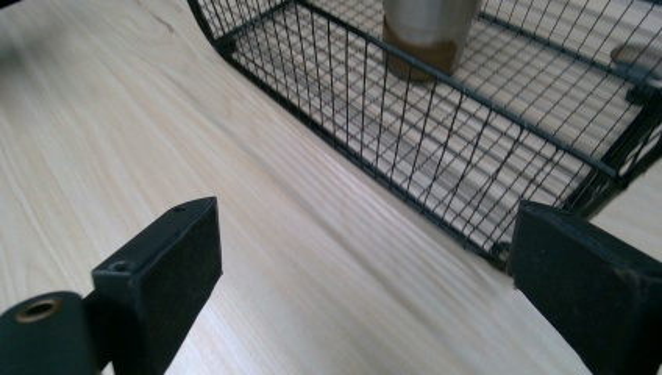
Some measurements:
1. Could you tell me how far apart the basket wall near [375, 117] and the surface at [556, 60] really are, in millimetres? Digits only.
165
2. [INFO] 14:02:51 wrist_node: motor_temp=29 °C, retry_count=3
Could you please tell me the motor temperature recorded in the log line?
29 °C
3. Which one is more in the foreground, the basket wall near [375, 117] or the surface at [447, 183]?
surface at [447, 183]
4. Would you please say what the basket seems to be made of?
Black wire mesh, probably metal
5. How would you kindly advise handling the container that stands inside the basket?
Keep it upright and grip gently
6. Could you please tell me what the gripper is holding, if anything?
Nothing
